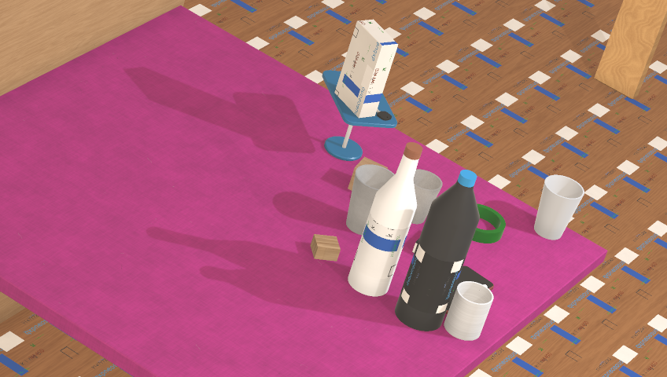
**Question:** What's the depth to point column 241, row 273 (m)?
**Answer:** About 4.57 m

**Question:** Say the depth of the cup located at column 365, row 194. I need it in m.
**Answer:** About 4.71 m

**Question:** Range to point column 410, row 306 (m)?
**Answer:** About 4.55 m

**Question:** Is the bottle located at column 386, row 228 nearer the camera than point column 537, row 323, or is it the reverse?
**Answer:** The bottle located at column 386, row 228

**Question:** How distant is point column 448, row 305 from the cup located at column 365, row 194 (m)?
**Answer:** About 0.26 m

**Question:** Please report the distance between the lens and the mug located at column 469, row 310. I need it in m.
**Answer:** About 4.54 m

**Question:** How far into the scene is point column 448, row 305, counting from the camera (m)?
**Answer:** About 4.64 m

